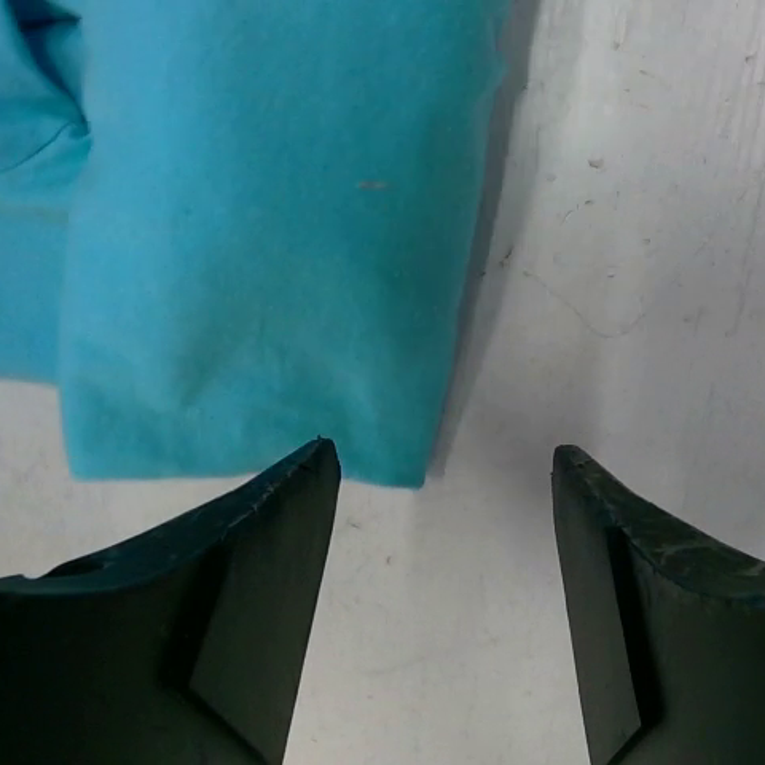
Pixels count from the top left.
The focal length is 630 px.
(1) Side offset from my fingertips to the turquoise cloth at (219, 230) in m?
Solution: 0.047 metres to the left
(2) How much farther forward along the approach axis is the turquoise cloth at (219, 230) than the fingertips in m?
Solution: ~0.027 metres
